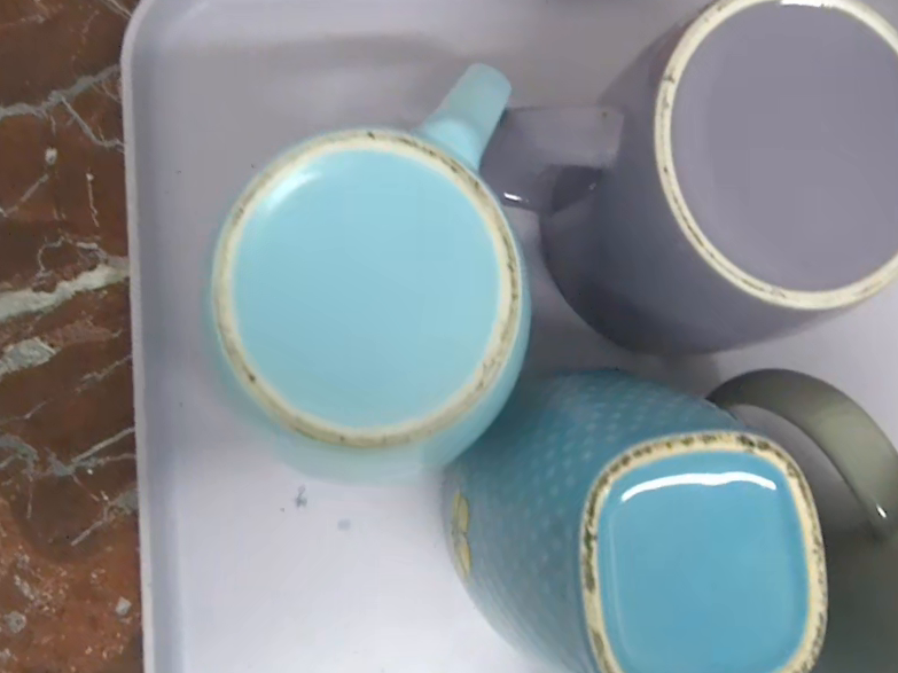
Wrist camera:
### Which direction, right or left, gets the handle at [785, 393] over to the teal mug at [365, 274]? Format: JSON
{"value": "left"}

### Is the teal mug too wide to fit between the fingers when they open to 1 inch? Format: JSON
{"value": true}

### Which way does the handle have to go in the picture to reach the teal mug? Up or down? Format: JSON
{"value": "up"}

